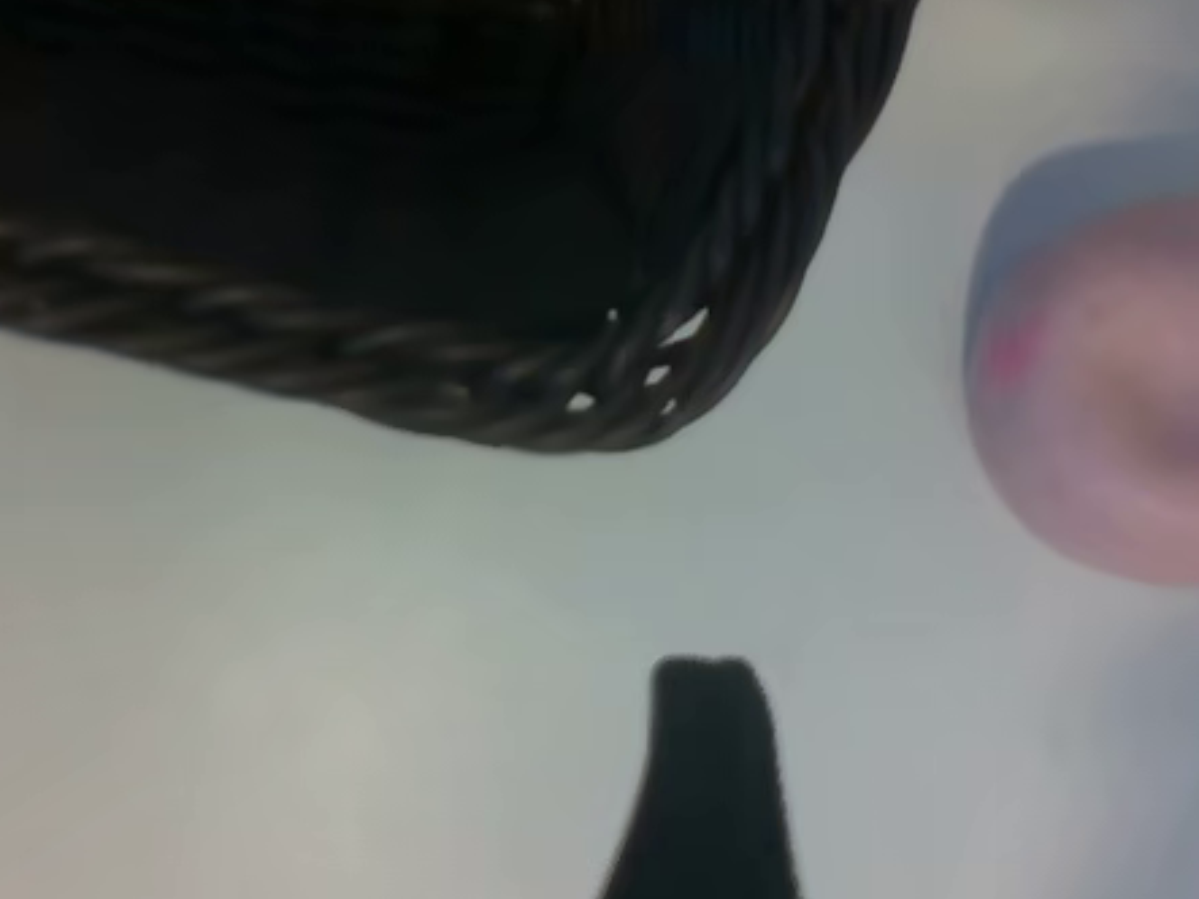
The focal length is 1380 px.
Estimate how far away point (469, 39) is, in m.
0.21
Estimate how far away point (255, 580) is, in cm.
22.0
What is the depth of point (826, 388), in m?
0.22
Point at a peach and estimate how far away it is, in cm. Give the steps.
Position in the image: (1170, 388)
Endpoints: (1166, 201), (1166, 583)
Size in pixels = 583 - 201 = 382 px
Real size ≈ 5.5 cm
Depth = focal length * real size / size in pixels = 1380 * 5.5 / 382 = 19.9 cm
